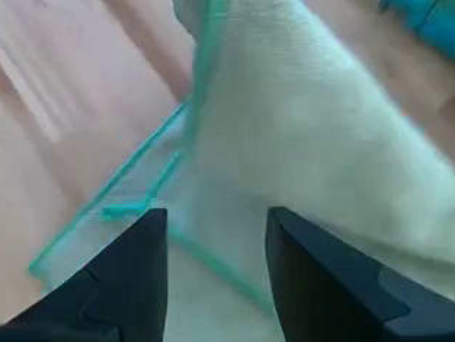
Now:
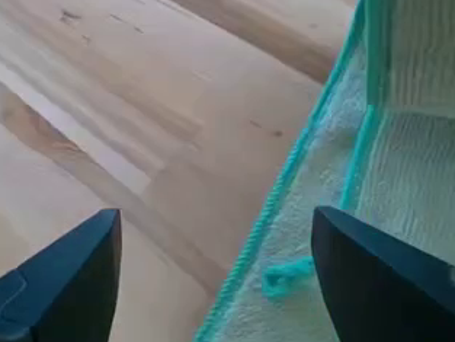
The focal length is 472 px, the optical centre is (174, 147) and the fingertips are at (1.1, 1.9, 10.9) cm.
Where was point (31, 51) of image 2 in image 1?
[7, 21]
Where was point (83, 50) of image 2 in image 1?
[42, 32]
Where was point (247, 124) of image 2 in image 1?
[127, 116]
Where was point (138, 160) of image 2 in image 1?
[59, 122]
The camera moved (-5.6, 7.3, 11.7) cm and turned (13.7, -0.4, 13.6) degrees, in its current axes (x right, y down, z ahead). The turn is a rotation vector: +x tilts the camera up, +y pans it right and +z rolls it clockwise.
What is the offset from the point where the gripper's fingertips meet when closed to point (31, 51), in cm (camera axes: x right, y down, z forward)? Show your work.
In image 1: (7, 21)
Lens distortion: small
With the camera's turn undone = (7, 21) rotated by (-13.7, 0.4, -13.6) degrees = (4, 177)
Shift in y = 177 - 51 = 126 px
Pixels from centre = 177 - 147 = 30 px
Depth = (focal length * move down - pixels from centre * move ahead) / shift = (472 * 7.3 - 30 * 11.7) / 126 = (3445.6 - 351) / 126 = 3094.6 / 126 = 24.6 cm
Right of the camera = (x - centre x) * depth / focal length = (31 - 174) * 24.6 / 472 = -7.5 cm
Down from the camera = (y - centre y) * depth / focal length = (51 - 147) * 24.6 / 472 = -5.0 cm
Offset = (right, down, depth) - fingertips = (-7.5, -5.0, 24.6) - (1.1, 1.9, 10.9) = (-8.6, -6.9, 13.7) cm
Between the fingers? no
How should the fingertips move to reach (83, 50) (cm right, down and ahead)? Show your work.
In image 1: (42, 32)
Lens distortion: small
With the camera's turn undone = (42, 32) rotated by (-13.7, 0.4, -13.6) degrees = (39, 179)
Shift in y = 179 - 50 = 129 px
Pixels from centre = 179 - 147 = 32 px
Depth = (focal length * move down - pixels from centre * move ahead) / shift = (472 * 7.3 - 32 * 11.7) / 129 = (3445.6 - 374.4) / 129 = 3071.2 / 129 = 23.8 cm
Right of the camera = (x - centre x) * depth / focal length = (83 - 174) * 23.8 / 472 = -4.6 cm
Down from the camera = (y - centre y) * depth / focal length = (50 - 147) * 23.8 / 472 = -4.9 cm
Offset = (right, down, depth) - fingertips = (-4.6, -4.9, 23.8) - (1.1, 1.9, 10.9) = (-5.7, -6.8, 12.9) cm
Between the fingers? no
